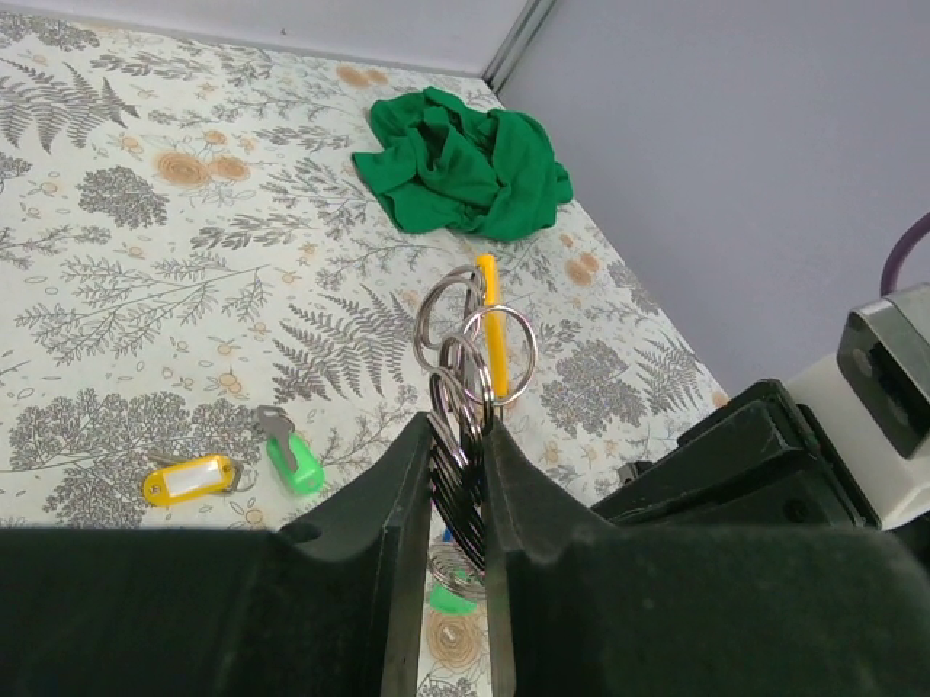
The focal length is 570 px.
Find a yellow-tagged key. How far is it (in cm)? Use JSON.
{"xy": [179, 482], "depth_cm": 32.2}
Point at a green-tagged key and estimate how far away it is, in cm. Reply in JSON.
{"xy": [298, 468], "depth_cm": 35.7}
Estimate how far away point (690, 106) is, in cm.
70.6
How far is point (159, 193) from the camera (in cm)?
43.2
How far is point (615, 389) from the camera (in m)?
0.586
